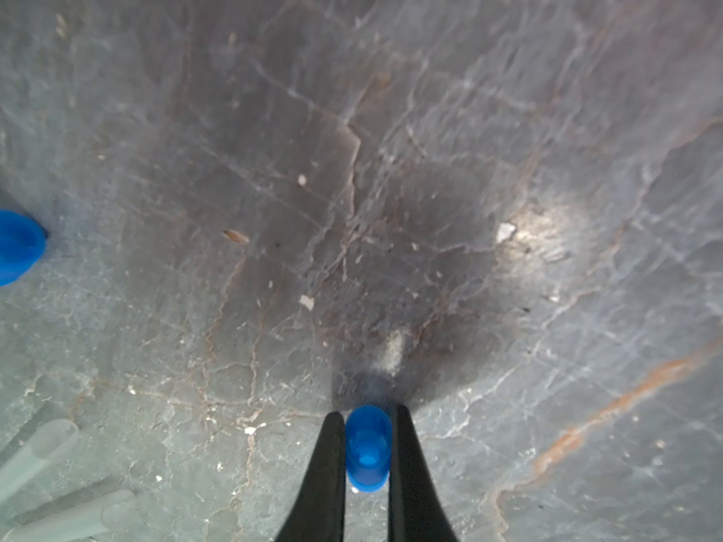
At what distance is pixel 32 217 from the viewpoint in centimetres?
8.8

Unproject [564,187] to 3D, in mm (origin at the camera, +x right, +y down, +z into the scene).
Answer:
(41, -16, 62)

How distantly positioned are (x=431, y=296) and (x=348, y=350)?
3.0cm

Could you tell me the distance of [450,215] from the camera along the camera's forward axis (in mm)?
68

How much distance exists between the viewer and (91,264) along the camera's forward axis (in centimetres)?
9.2

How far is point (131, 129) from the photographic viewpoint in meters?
0.07

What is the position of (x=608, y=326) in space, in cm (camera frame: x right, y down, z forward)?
(6.0, 1.2, 7.4)

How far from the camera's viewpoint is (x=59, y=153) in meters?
0.08

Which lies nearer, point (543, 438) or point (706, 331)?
point (706, 331)

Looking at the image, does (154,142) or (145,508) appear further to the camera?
(145,508)

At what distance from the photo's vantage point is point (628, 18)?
0.160 feet

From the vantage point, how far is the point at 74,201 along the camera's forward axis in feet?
0.27

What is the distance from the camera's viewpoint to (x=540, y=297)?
0.07 m

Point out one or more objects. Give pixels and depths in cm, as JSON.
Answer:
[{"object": "blue stopper", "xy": [367, 450], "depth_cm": 8.6}]

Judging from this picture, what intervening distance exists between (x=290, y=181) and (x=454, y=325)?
0.05m

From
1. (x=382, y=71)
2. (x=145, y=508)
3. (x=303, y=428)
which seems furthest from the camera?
(x=145, y=508)

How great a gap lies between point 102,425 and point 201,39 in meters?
0.15

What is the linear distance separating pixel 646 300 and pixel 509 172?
4.3 cm
